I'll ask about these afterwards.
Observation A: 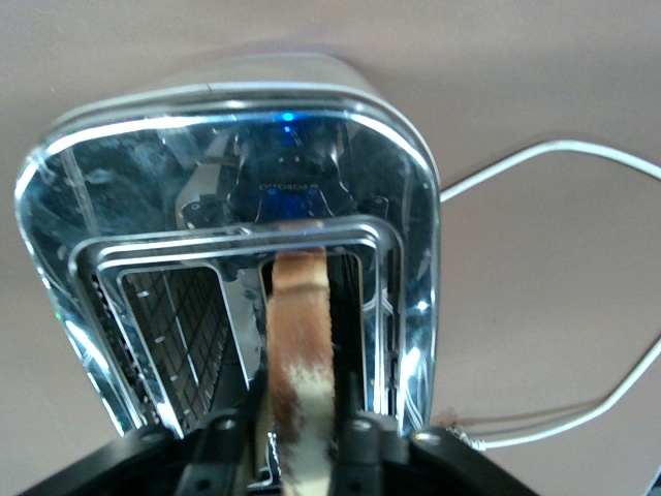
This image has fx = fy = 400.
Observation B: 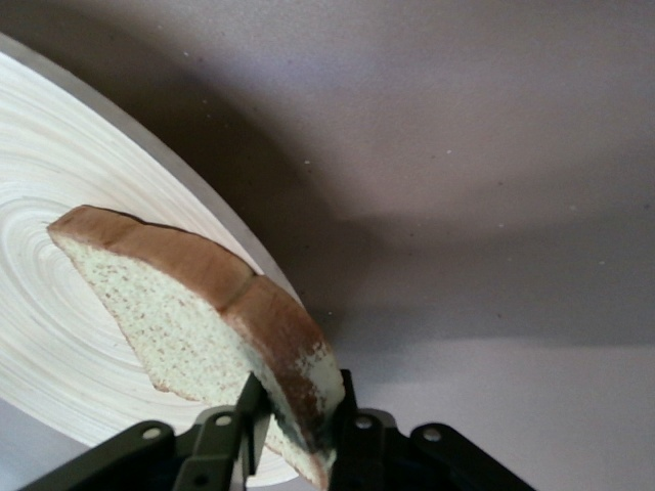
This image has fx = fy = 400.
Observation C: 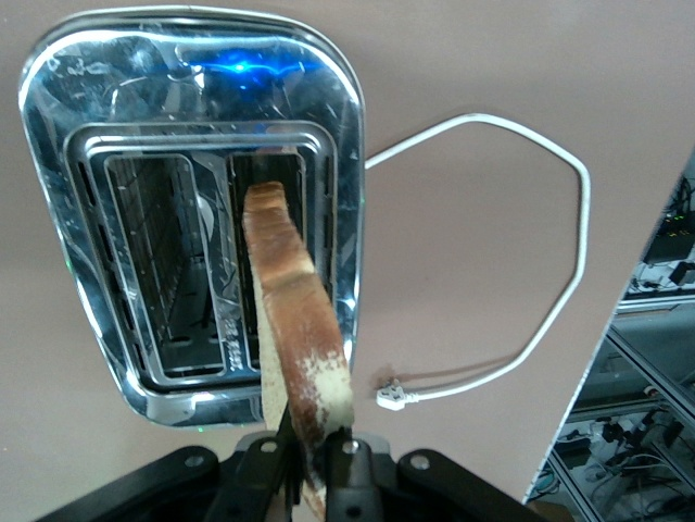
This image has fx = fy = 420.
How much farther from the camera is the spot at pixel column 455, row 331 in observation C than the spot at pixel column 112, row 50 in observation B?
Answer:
390 mm.
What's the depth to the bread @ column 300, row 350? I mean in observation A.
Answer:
Approx. 121 mm.
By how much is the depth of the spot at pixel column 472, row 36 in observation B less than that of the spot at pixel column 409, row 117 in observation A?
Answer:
191 mm.
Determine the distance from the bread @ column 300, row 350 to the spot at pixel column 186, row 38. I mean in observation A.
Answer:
Approx. 241 mm.
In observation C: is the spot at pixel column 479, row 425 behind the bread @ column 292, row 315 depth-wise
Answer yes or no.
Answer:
Yes.
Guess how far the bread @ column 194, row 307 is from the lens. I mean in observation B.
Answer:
Approx. 131 mm.
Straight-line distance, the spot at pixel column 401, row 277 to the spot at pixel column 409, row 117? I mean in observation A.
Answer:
Approx. 187 mm.
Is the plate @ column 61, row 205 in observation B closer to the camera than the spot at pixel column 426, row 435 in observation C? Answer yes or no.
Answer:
Yes.
